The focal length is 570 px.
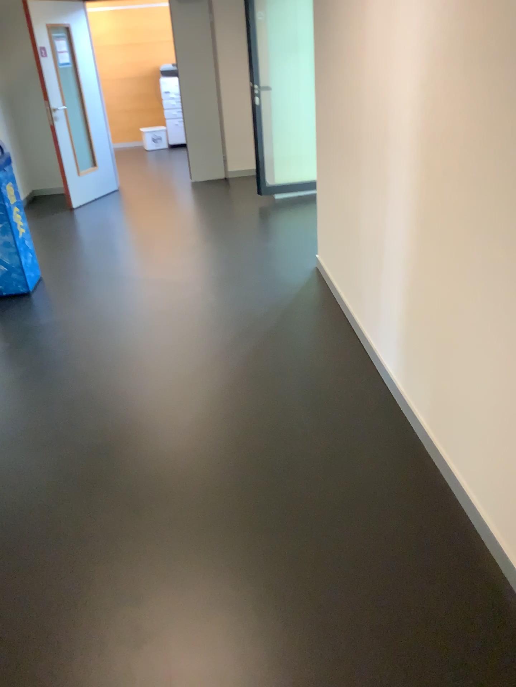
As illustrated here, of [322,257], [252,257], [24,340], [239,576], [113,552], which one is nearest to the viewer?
[239,576]

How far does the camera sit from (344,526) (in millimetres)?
1975

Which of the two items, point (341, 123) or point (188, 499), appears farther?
point (341, 123)

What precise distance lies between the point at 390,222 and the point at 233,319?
1296 mm

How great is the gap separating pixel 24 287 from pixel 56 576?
2608 millimetres

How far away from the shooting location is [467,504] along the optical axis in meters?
1.94

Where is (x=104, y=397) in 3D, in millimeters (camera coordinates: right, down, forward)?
(-757, 274, 2799)

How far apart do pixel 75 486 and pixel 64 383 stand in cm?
83

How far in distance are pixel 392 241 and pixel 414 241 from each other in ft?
0.82

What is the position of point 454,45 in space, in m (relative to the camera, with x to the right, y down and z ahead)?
(0.58, -0.88, 1.69)

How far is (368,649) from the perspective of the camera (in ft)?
5.17

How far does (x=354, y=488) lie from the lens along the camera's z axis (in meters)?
2.13

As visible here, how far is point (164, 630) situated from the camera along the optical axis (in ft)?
5.47

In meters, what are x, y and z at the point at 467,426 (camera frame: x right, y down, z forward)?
(0.69, 0.28, 1.89)

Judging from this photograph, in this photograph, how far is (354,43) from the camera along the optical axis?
2652 millimetres

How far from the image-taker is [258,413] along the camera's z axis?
260cm

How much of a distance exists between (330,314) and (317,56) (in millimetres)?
1576

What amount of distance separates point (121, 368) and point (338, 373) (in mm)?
1152

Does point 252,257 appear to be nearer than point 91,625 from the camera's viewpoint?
No

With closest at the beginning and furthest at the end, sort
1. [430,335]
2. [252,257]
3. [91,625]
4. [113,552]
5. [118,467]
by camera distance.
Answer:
[91,625]
[113,552]
[430,335]
[118,467]
[252,257]

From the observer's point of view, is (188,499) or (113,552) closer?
(113,552)

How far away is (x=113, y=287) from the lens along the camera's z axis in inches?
161

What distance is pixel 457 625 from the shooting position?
1617 mm
